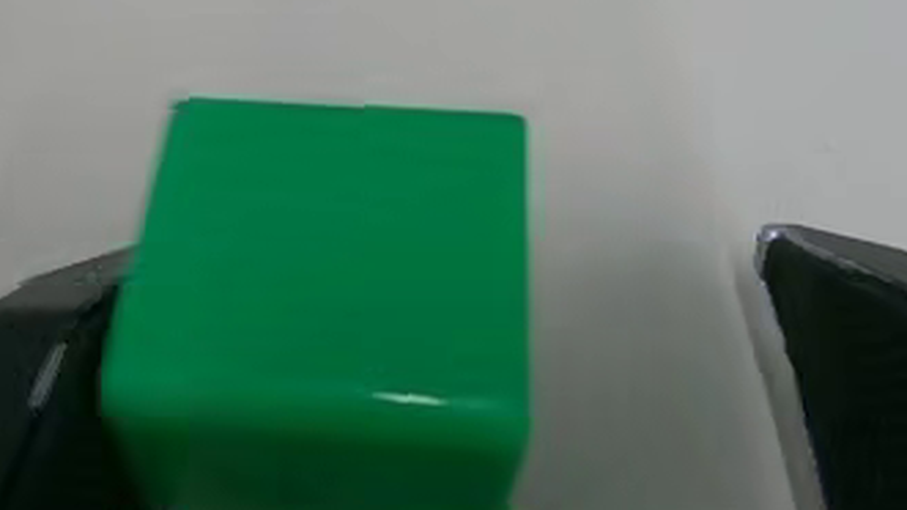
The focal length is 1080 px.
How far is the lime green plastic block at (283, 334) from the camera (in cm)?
7.4
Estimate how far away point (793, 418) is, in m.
0.098
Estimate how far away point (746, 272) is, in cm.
10.7
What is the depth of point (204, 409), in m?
0.071
